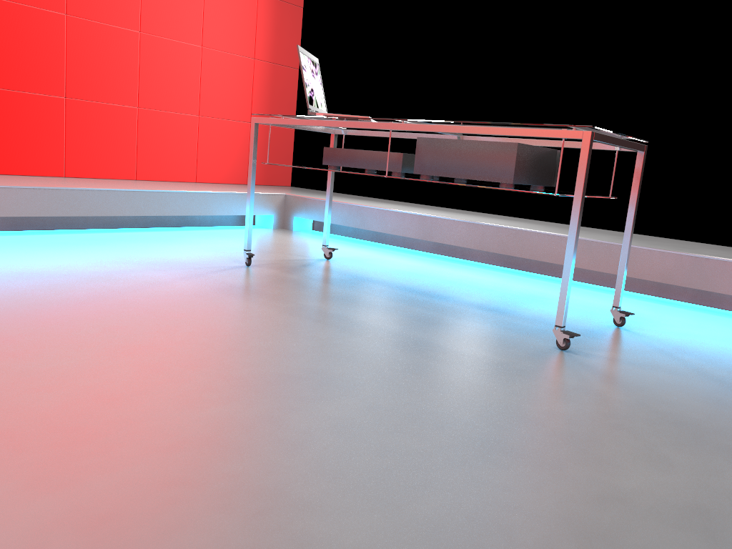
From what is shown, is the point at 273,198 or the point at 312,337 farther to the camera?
the point at 273,198

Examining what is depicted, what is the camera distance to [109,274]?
249cm

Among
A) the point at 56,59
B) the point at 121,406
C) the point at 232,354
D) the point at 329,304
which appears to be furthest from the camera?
the point at 56,59

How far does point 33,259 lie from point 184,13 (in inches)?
103

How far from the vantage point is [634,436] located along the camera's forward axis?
1359 mm

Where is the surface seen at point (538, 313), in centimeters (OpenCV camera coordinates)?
(68, 15, 250)

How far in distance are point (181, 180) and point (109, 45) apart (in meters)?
1.04

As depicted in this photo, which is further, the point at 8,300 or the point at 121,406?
the point at 8,300

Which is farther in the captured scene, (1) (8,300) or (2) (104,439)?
(1) (8,300)

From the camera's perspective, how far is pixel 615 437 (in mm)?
1344

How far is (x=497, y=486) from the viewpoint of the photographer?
3.56 ft

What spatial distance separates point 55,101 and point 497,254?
2888mm

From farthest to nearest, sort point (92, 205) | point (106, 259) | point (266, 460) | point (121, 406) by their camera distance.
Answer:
point (92, 205)
point (106, 259)
point (121, 406)
point (266, 460)

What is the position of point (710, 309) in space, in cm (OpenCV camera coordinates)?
(159, 16, 292)

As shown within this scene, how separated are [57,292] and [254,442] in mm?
1295

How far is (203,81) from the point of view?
4.74 m

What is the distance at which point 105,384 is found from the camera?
138 centimetres

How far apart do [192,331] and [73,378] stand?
0.46 meters

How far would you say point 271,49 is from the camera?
5.17 m

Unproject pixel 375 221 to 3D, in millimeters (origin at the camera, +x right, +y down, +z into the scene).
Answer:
(61, -331, 3998)

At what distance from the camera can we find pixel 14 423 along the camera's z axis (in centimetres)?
115

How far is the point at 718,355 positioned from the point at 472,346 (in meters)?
0.86

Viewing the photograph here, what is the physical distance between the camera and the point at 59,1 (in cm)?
388
